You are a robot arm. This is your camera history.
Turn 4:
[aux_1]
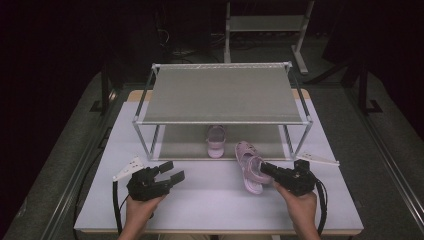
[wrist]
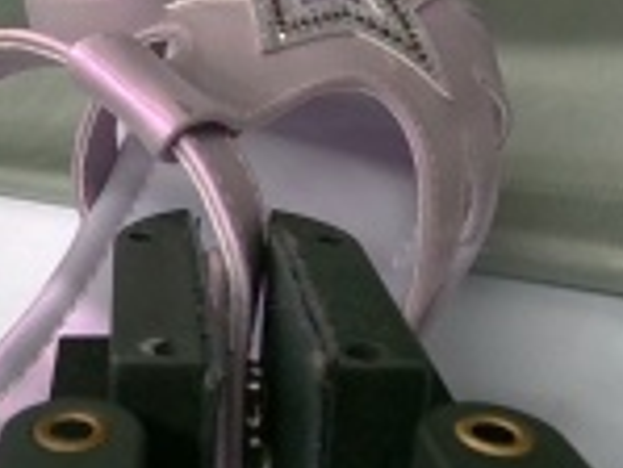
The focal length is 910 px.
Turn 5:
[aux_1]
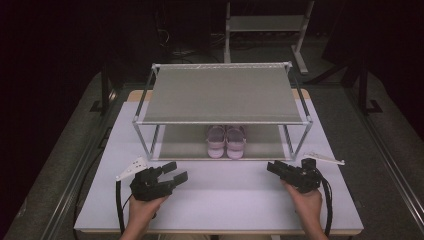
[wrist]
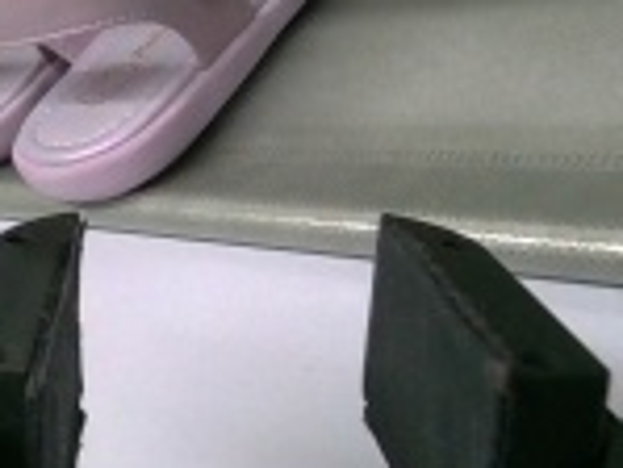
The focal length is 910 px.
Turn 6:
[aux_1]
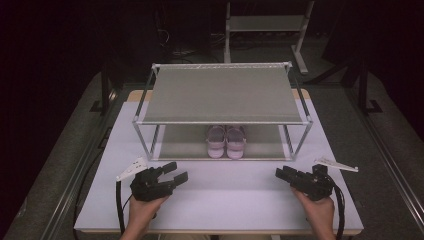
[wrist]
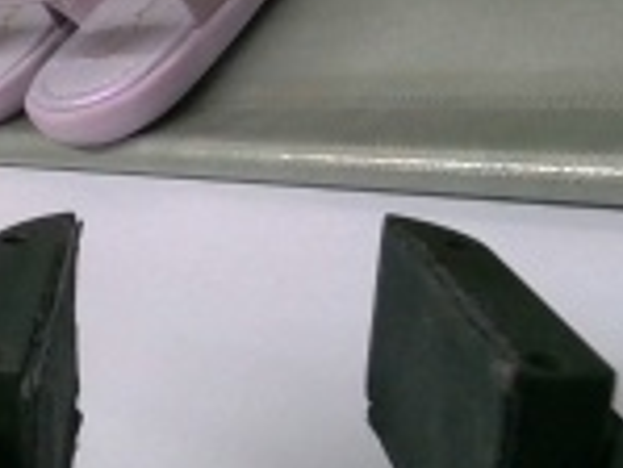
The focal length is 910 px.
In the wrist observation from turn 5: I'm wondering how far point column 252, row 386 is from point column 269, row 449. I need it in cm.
1.4 cm.
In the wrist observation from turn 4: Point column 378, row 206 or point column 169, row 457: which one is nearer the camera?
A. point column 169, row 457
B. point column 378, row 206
A. point column 169, row 457
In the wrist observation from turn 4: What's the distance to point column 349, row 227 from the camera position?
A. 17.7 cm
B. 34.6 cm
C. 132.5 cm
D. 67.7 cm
A. 17.7 cm
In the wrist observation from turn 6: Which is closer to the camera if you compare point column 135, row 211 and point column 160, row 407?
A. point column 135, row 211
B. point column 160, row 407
B. point column 160, row 407
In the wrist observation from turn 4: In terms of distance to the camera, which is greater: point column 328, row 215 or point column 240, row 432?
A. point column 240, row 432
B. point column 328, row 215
B. point column 328, row 215
